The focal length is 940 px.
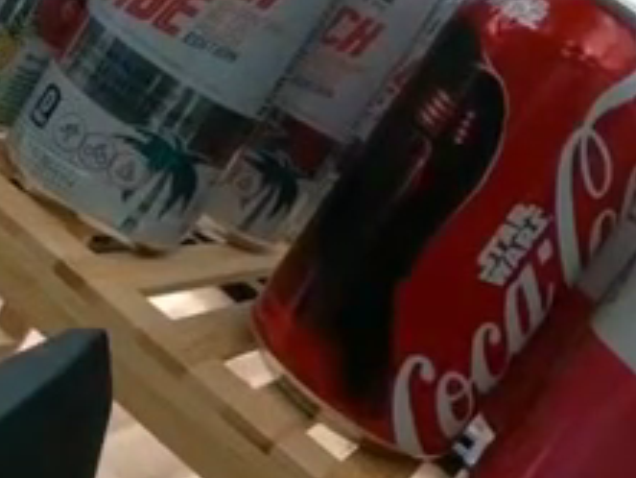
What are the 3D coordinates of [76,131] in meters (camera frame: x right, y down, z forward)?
(-0.063, -0.028, 0.246)

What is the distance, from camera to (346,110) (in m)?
0.320

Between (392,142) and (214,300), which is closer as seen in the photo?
(392,142)

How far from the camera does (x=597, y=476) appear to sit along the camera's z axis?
205 mm

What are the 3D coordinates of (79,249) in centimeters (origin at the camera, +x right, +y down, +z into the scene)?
(-6.1, 0.2, 24.3)

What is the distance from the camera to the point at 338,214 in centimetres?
23.7

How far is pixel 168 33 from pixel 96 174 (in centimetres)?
4.1

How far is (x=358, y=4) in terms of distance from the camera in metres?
0.300

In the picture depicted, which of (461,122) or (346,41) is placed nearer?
(461,122)

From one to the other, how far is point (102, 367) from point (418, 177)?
0.420 ft

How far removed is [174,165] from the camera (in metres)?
0.251

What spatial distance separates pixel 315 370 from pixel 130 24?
99mm

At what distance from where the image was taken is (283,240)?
1.143 feet

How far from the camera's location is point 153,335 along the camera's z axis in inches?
8.83

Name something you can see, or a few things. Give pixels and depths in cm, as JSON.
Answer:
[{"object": "red cans", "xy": [539, 260], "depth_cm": 22.1}]

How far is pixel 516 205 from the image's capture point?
215mm

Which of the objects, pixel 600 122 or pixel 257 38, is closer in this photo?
pixel 600 122

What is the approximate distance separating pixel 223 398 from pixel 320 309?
1.31 inches
